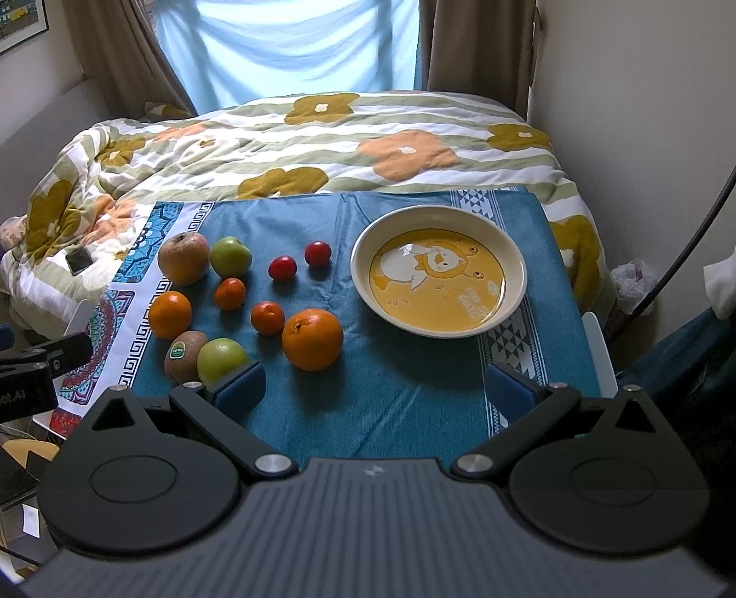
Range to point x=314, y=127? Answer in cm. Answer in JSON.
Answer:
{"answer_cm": 109.9}
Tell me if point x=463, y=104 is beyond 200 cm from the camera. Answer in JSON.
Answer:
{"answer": false}
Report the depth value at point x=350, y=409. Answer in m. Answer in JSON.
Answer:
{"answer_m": 0.308}
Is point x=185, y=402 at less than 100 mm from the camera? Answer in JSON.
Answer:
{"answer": true}
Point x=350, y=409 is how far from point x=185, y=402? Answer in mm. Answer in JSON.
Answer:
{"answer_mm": 247}
